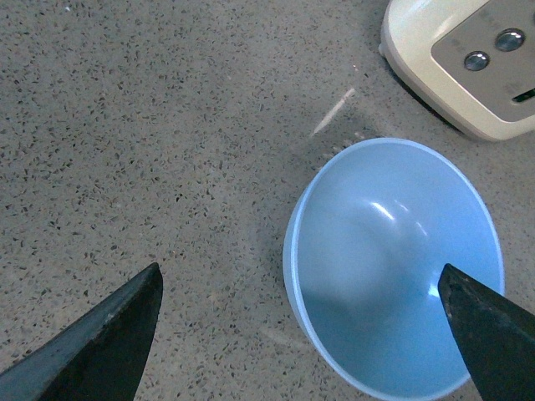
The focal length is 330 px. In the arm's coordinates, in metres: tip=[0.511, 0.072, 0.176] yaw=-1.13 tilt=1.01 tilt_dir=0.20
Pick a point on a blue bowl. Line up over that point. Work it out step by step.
Blue bowl: at (393, 267)
Going straight down, the gripper lands at: (215, 313)
Offset right in the picture ≈ 0.108 m
Offset up in the picture ≈ 0.032 m
Picture right, in the arm's axes = (cos(yaw), sin(yaw)) = (cos(-1.13), sin(-1.13)) = (0.427, -0.904)
Picture up, in the arm's axes = (-sin(yaw), cos(yaw)) = (0.904, 0.427)
Move = offset right × picture right + offset up × picture up = 0.108 × (0.427, -0.904) + 0.032 × (0.904, 0.427) = (0.075, -0.084) m
Target = tip + move = (0.511, 0.072) + (0.075, -0.084) = (0.586, -0.012) m
Distance to move = √(0.075² + (-0.084)²) = 0.113 m
Lined up already (within 0.02 m)? 0.113 ≥ 0.02, so no
